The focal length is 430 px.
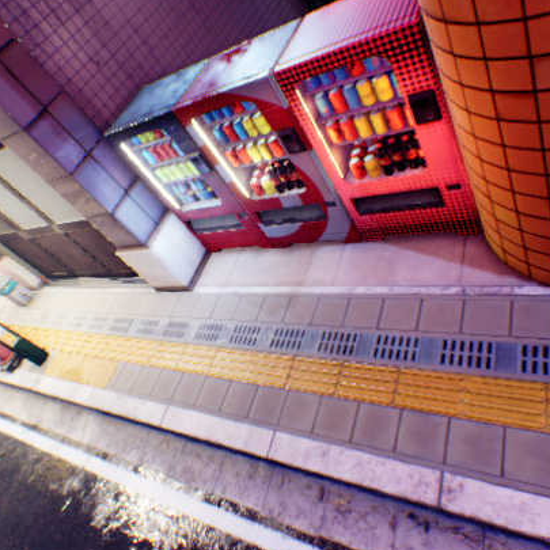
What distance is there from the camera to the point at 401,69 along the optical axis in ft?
9.69

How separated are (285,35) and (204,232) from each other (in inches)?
104

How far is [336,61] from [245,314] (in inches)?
111

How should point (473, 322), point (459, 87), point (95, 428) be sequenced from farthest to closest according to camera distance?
point (95, 428) → point (473, 322) → point (459, 87)

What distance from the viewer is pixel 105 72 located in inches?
190

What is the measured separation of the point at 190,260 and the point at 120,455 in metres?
2.41

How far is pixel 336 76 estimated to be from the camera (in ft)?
10.9

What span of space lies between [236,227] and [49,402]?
366 centimetres

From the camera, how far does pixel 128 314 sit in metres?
6.06

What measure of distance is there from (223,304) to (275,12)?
226 inches

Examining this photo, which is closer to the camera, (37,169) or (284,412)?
(284,412)

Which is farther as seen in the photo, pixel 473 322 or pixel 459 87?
pixel 473 322

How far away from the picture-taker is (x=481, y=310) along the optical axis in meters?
3.60

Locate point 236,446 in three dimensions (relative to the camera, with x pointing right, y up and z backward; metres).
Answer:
(-0.35, -1.51, -3.94)

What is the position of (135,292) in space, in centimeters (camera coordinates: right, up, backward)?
(-206, -24, -632)

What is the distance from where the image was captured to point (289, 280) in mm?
4886

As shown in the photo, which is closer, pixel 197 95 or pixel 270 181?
pixel 197 95

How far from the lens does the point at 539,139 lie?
7.95 feet

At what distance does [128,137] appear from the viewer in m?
4.48

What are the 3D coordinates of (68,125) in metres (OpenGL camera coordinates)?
(-2.14, 1.56, -4.35)

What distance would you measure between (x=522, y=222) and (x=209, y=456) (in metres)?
3.36

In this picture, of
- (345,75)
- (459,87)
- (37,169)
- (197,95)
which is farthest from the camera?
(37,169)

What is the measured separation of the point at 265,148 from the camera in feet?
13.6
